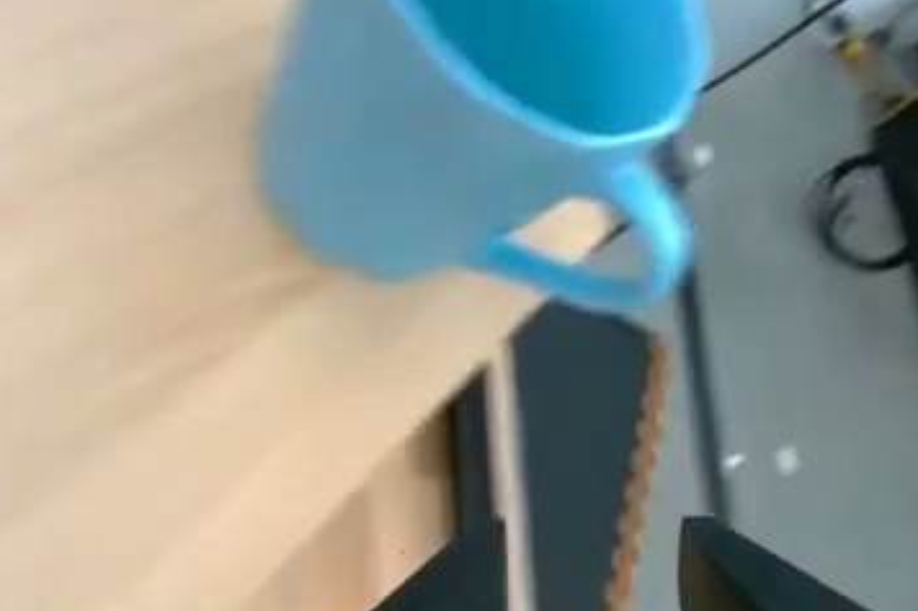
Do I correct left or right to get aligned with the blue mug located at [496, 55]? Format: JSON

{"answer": "left"}

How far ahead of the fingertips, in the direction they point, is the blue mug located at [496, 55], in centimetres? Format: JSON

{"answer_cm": 15.2}

